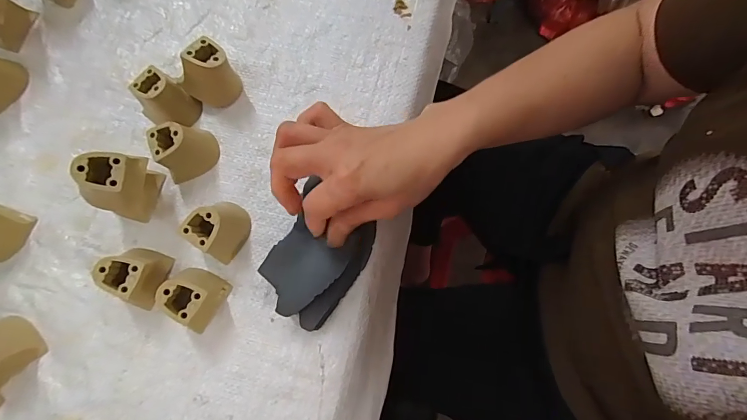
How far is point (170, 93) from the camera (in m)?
0.316
